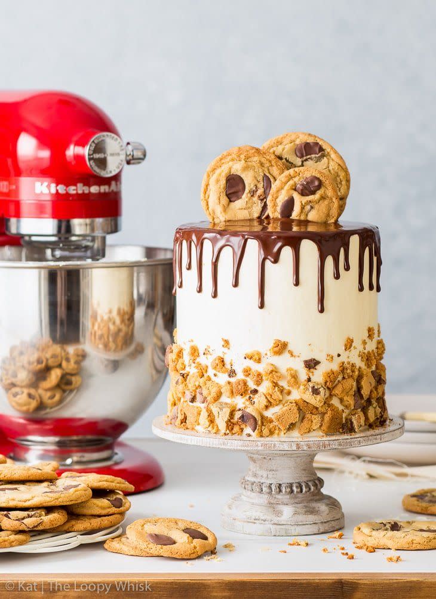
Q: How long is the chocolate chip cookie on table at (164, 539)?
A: 0.10 m.
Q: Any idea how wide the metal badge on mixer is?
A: 0.05 m.
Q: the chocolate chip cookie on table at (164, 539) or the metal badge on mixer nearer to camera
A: The chocolate chip cookie on table.
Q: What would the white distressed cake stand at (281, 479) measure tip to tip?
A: 0.23 m.
